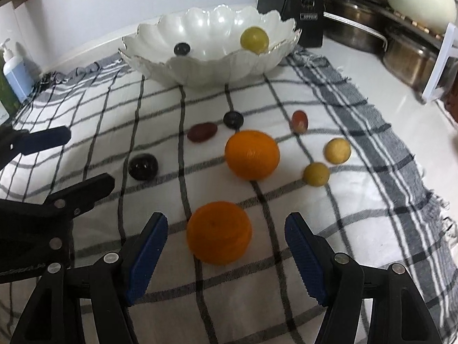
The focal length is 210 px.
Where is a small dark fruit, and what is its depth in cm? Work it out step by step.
Pixel: (143, 166)
Edge pixels: (143, 153), (143, 181)
Apparent size = 181 - 153 = 28 px
Physical size ≈ 2.5 cm
Depth = focal length * physical size / apparent size = 210 * 2.5 / 28 = 18.8 cm
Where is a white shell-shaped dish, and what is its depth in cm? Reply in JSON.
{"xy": [216, 60], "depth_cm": 21.0}
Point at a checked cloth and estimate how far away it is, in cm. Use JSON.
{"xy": [249, 313], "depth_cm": 11.7}
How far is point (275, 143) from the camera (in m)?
0.17
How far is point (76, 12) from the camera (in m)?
0.30
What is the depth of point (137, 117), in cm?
25.4
